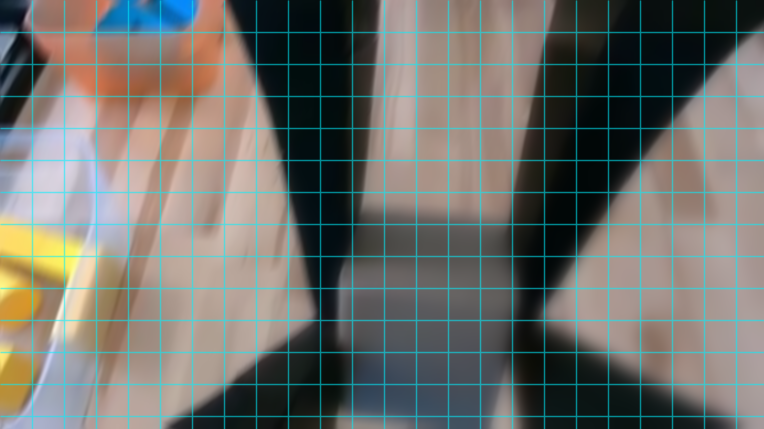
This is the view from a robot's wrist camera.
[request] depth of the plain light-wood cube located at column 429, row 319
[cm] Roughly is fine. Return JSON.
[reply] {"answer_cm": 9}
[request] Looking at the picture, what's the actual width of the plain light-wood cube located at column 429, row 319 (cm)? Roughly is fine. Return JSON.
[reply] {"answer_cm": 3}
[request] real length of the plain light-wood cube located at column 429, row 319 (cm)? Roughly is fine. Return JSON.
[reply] {"answer_cm": 4}
